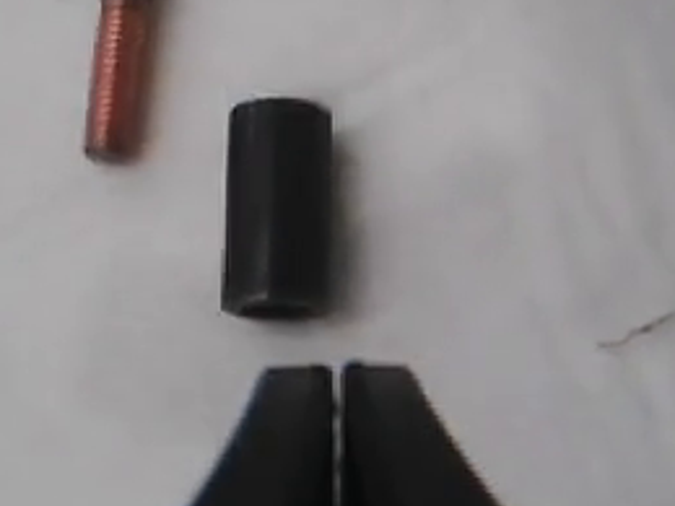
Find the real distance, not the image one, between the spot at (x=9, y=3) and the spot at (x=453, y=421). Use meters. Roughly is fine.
0.12 m

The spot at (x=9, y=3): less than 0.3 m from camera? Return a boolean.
True

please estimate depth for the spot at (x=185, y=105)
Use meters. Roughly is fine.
0.23 m

